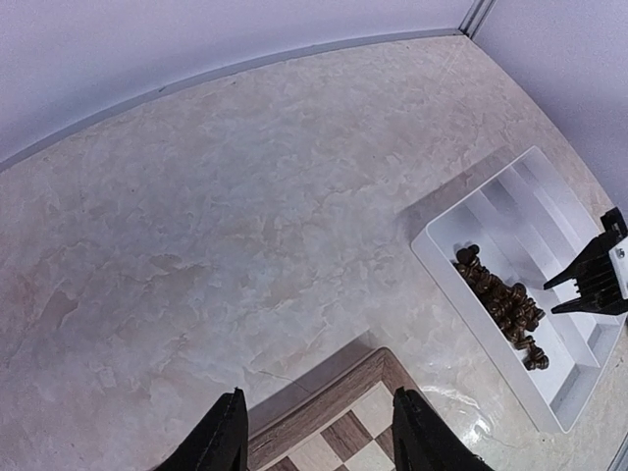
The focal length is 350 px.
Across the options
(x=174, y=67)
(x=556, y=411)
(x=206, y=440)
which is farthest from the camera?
(x=174, y=67)

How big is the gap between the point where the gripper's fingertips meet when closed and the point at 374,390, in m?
0.173

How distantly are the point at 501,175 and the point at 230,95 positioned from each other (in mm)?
351

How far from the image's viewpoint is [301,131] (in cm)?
37.5

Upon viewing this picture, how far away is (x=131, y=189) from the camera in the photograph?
30.6cm

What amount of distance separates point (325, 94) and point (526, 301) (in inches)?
13.30

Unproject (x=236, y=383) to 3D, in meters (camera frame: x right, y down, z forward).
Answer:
(-0.062, 0.116, 0.254)

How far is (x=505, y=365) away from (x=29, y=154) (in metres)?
0.564

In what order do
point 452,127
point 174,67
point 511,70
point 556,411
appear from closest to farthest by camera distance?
point 556,411 < point 174,67 < point 452,127 < point 511,70

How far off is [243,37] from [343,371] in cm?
41.7

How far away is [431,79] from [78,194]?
1.628ft

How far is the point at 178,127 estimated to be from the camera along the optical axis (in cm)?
34.7

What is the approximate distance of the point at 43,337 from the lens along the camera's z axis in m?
0.230

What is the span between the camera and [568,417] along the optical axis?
25.9cm

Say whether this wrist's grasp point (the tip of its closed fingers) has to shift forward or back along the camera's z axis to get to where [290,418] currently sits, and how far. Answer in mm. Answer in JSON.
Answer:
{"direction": "forward", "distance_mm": 133}

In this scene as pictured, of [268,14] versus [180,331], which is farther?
[268,14]

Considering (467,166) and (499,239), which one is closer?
(499,239)

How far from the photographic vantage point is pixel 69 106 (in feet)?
1.072

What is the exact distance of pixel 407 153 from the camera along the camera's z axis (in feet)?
1.288

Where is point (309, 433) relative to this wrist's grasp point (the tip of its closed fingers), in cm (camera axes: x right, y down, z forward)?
(-0.5, 9.2, 13.0)

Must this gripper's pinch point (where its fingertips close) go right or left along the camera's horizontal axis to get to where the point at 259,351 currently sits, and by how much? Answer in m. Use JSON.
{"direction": "left", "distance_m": 0.046}

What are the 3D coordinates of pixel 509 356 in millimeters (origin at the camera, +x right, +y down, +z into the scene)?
(181, 112, 275)

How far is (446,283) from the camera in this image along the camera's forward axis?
1.020ft

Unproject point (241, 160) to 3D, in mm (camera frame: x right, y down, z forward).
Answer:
(-75, -77, 343)

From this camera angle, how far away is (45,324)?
0.235 meters

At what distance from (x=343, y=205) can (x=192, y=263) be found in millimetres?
155

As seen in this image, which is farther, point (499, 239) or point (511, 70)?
point (511, 70)
